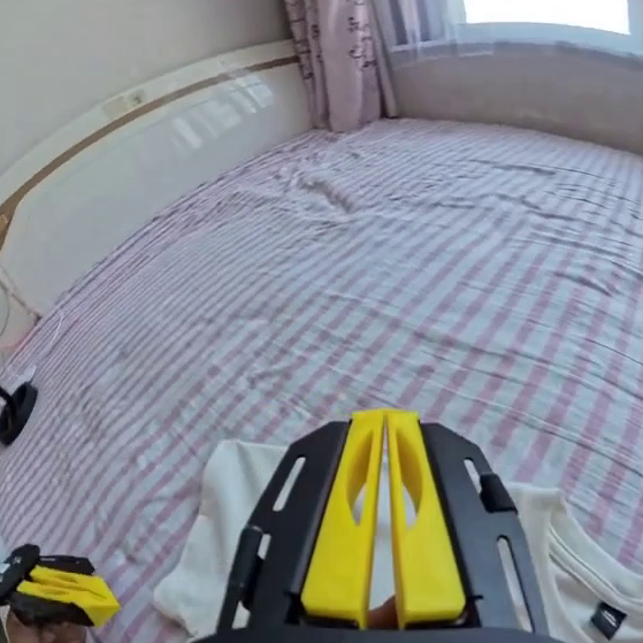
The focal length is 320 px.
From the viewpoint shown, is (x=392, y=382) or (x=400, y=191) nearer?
(x=392, y=382)

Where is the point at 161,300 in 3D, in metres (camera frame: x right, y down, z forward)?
(-0.352, -0.061, 0.691)

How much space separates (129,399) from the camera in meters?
0.478

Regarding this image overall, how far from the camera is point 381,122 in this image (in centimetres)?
144.2

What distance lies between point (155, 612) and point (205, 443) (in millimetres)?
199

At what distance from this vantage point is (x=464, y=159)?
2.675 ft

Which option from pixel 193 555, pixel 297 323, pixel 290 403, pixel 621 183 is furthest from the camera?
pixel 621 183

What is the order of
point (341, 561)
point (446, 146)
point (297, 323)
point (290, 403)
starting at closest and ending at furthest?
1. point (341, 561)
2. point (290, 403)
3. point (297, 323)
4. point (446, 146)

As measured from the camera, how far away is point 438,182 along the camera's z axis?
71.6 centimetres

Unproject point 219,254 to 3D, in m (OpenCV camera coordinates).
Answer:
(-0.238, -0.162, 0.757)

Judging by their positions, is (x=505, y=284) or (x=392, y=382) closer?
(x=392, y=382)

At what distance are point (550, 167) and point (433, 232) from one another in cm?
48.2

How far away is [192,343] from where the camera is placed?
52.0 cm

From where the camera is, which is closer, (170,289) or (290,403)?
(290,403)

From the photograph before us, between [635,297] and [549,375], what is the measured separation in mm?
208

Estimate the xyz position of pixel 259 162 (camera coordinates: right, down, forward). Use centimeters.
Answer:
(-27.9, -68.5, 134.9)

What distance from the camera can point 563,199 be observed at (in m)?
0.534

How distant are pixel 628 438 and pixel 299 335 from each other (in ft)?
1.319

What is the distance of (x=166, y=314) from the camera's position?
0.632 metres

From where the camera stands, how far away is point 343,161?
1043 mm

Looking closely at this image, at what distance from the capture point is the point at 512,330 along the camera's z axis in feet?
1.085

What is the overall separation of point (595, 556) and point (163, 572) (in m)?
0.404

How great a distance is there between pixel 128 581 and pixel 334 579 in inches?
14.86
